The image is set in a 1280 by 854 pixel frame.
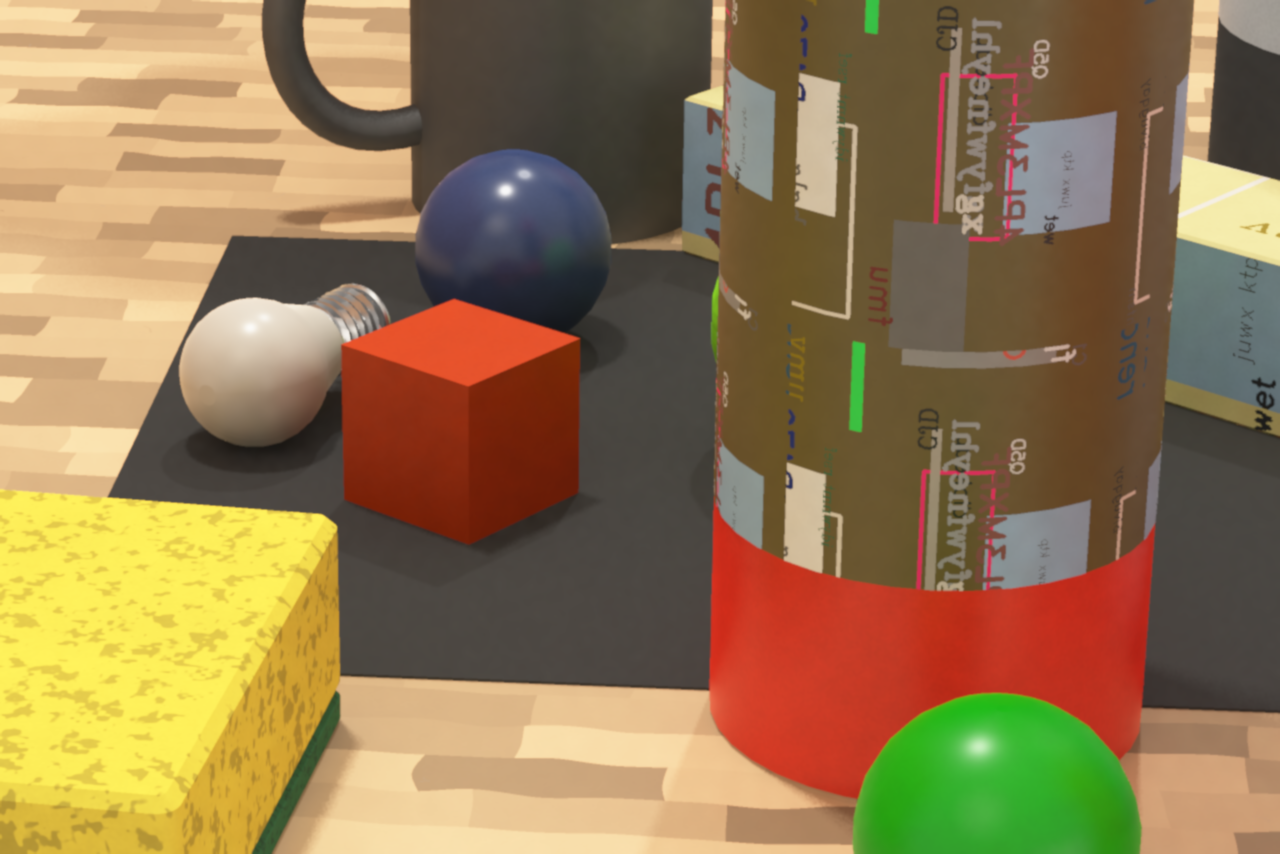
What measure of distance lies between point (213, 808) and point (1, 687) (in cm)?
3.9

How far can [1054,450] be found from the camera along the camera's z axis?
0.599 meters

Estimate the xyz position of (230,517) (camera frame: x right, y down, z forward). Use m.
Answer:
(-0.070, 0.015, 0.632)

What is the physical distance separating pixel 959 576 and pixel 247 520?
0.400 ft

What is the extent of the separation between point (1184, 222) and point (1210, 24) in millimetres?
285

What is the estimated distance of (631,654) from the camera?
0.672 metres

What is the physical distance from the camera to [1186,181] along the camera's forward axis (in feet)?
2.633

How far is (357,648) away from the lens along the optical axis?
67.3cm

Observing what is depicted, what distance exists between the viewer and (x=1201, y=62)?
1.016m

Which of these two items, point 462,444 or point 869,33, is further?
point 462,444

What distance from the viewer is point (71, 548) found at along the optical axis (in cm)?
61.9

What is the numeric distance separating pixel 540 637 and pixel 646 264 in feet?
0.652

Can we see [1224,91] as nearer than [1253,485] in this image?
No

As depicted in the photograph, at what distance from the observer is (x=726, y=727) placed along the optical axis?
2.106 feet

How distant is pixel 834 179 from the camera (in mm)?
584

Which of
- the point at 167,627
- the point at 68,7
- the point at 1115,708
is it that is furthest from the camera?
the point at 68,7

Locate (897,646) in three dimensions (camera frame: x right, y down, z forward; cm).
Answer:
(4.2, 3.6, 61.0)
